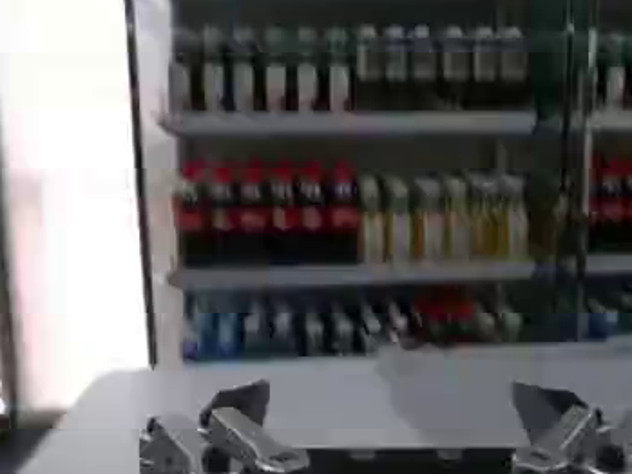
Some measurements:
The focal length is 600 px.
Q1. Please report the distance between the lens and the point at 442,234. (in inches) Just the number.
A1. 57.0

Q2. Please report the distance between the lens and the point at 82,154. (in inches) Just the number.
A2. 79.1

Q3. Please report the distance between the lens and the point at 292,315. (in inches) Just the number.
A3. 60.4

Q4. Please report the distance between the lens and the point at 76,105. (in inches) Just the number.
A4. 78.2

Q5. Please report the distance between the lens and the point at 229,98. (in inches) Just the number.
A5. 56.3

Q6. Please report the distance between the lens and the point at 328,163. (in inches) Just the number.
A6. 62.6

